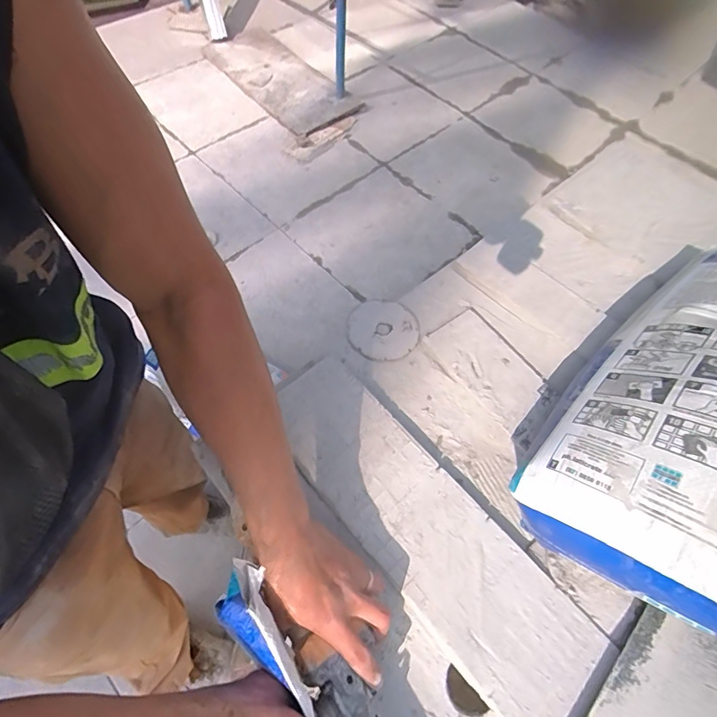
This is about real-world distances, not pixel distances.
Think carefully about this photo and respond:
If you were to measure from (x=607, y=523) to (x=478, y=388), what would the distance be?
0.23 meters

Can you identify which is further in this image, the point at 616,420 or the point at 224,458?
the point at 616,420

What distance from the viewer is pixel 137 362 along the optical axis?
1.773 ft

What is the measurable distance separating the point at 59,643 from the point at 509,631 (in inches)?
19.42

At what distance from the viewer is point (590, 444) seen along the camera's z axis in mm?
411

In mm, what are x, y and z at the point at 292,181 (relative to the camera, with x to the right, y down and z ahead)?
(-293, -785, 1882)

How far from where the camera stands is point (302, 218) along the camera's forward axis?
5.775 ft

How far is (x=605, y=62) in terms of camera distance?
191.5cm

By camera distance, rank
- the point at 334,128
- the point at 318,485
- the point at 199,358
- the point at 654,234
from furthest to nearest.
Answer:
the point at 334,128 → the point at 654,234 → the point at 318,485 → the point at 199,358

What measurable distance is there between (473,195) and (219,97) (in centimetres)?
135.8

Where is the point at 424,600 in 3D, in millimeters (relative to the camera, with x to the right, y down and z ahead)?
(69, 254, 445)

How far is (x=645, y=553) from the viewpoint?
1.168 feet

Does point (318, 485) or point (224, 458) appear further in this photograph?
point (318, 485)

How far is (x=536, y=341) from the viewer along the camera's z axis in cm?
61.8

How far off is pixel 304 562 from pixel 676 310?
0.50 metres

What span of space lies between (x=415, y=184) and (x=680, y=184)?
1.23 meters

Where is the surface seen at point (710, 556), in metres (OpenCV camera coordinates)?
(0.274, 0.154, 0.329)

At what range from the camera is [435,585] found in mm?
451

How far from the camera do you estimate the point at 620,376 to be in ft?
1.50

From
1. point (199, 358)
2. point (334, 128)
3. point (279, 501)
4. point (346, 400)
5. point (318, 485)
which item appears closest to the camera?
point (199, 358)

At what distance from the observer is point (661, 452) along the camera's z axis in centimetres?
37.5

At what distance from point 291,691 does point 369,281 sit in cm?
139.2

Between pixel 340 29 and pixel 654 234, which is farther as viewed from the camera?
pixel 340 29
